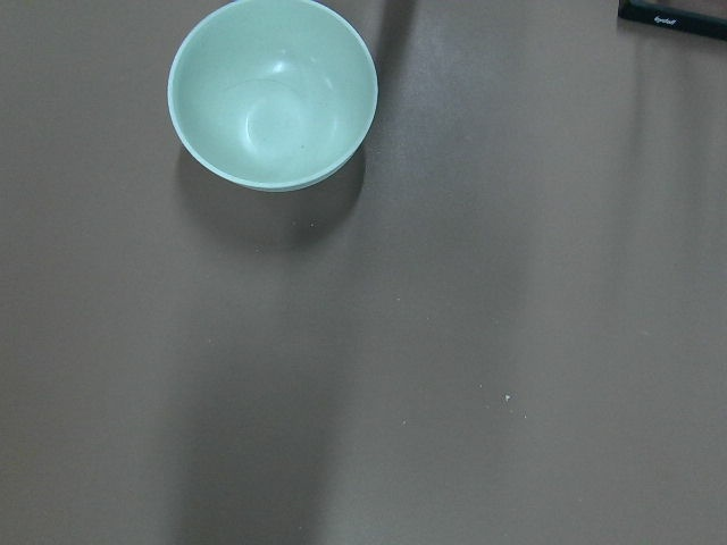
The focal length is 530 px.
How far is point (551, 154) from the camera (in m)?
0.393
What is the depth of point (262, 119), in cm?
38.9
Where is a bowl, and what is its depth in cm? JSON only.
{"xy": [274, 90], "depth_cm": 39.2}
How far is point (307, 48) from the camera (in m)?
0.378
